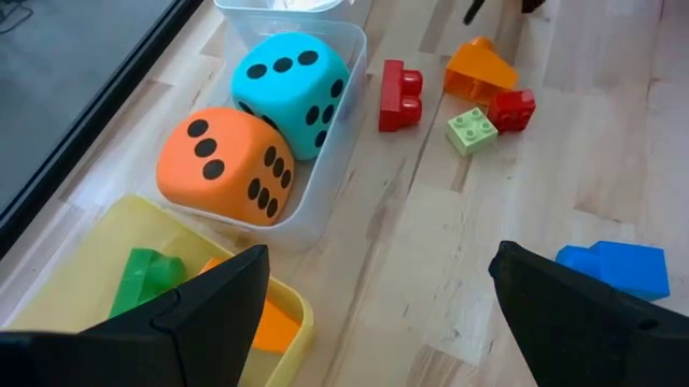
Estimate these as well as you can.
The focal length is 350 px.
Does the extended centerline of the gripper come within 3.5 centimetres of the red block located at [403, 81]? no
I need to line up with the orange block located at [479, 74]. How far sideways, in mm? Around 109 millimetres to the right.
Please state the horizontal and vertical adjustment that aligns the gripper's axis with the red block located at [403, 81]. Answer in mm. It's 42 millimetres to the right and 46 millimetres up in the gripper's frame.
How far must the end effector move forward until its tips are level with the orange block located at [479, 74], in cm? I'd say 23.9 centimetres.
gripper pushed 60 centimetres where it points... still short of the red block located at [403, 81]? no
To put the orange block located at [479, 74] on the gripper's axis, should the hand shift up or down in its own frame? You'd move up.
